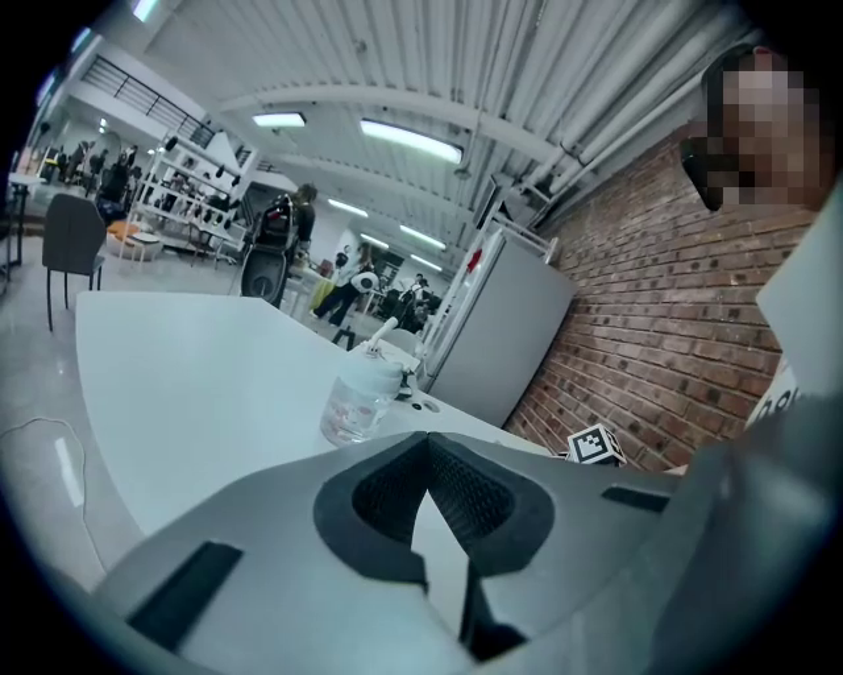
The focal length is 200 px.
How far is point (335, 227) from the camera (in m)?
4.39
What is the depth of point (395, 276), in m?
4.62
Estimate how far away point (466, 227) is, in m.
3.80
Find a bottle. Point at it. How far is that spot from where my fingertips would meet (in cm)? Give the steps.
Where the fingertips would meet: at (438, 425), depth: about 11.0 cm
Bottle: at (366, 385), depth: about 24.4 cm
Forward = object depth - fingertip depth = 24.4 - 11.0 = 13.4 cm
Right of the fingertips: about -8.2 cm
Down from the fingertips: about 1.2 cm
Distance = sqrt(forward^2 + right^2 + down^2) = sqrt(13.4^2 + (-8.2)^2 + 1.2^2) = 15.8 cm
